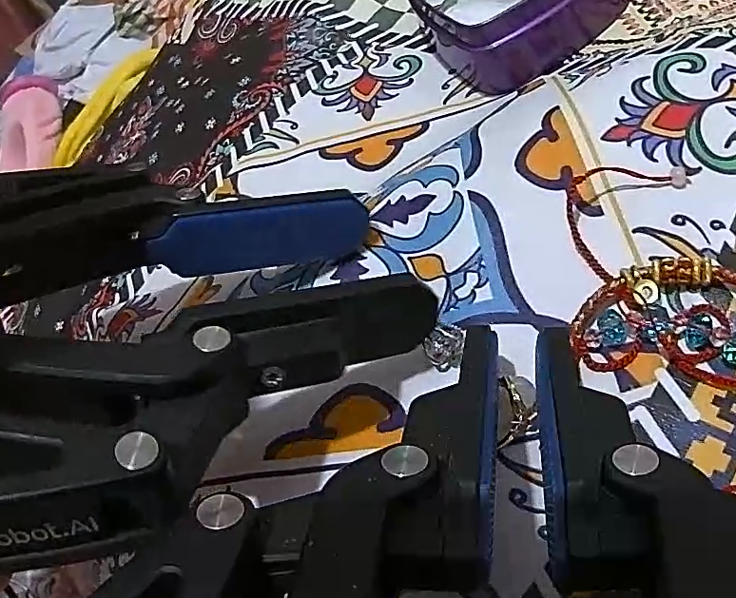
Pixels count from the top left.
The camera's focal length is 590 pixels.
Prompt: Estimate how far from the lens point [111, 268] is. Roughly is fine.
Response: 15cm

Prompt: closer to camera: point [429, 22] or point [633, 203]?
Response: point [633, 203]

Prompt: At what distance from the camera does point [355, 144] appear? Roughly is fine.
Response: 23cm

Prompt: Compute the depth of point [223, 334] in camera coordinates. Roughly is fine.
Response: 10cm

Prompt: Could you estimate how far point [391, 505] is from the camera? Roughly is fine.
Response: 8cm

